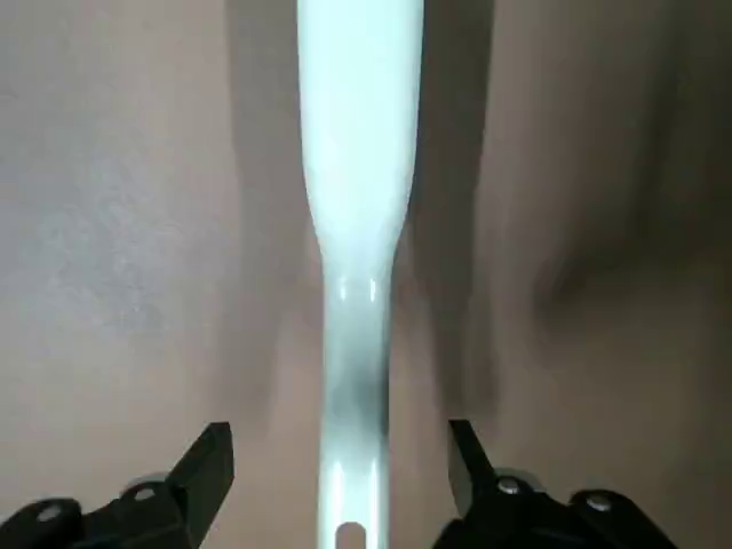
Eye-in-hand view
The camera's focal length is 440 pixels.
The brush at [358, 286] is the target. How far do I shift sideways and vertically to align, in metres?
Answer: The offset is 0.005 m right and 0.051 m up.
